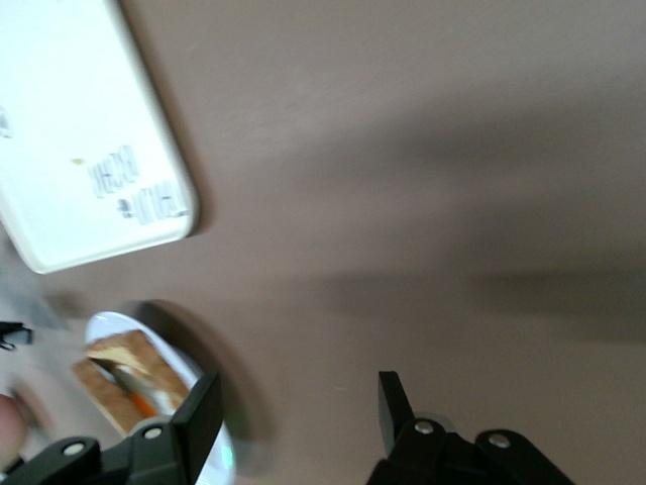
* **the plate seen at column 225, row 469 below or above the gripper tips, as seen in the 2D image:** below
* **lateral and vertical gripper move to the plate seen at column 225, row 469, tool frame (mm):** left 82; down 176
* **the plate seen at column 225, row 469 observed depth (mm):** 368
